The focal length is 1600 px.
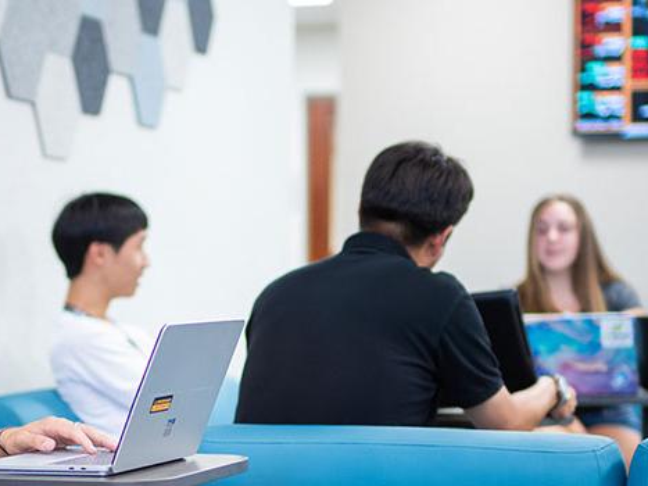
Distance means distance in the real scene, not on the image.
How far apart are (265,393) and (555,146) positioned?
3402mm

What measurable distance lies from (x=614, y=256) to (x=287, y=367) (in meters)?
3.44

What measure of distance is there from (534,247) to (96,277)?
196 cm

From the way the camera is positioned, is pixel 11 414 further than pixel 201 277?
No

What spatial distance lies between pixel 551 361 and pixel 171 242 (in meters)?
1.21

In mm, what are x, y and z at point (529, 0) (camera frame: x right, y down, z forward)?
(779, -922, 6157)

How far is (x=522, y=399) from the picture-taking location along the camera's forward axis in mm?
3015

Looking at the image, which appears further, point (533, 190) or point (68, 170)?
point (533, 190)

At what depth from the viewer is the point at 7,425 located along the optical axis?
322 cm

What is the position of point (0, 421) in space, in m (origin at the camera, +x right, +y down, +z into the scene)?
(-0.66, 0.37, 3.23)

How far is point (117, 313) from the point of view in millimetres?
4117

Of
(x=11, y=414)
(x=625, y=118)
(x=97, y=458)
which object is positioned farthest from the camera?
(x=625, y=118)

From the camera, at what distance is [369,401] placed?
288 centimetres

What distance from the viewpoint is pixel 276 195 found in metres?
5.28

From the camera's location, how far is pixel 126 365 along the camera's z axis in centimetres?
344

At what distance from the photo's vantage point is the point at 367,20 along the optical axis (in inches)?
248

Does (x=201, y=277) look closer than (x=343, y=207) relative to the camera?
Yes

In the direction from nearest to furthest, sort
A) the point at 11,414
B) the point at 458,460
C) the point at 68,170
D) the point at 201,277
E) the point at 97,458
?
1. the point at 97,458
2. the point at 458,460
3. the point at 11,414
4. the point at 68,170
5. the point at 201,277

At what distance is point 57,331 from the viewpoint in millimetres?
3519

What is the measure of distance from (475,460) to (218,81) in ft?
7.70

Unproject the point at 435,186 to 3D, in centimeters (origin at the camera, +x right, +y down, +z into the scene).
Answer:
(20, -10, 298)

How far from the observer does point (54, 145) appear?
12.3 feet

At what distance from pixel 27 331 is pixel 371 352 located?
1.18 m
